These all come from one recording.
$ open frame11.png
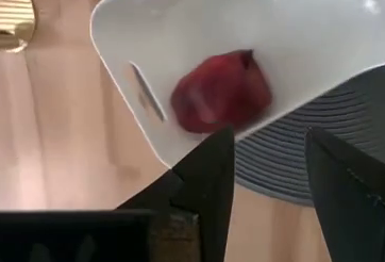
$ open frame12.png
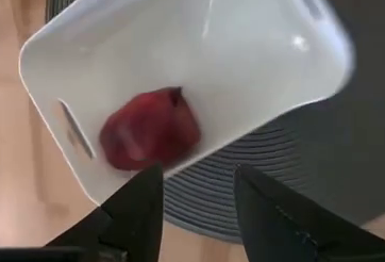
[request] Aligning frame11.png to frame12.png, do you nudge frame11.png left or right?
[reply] left
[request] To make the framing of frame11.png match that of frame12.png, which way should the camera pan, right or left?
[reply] right
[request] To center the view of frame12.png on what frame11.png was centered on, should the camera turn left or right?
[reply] left
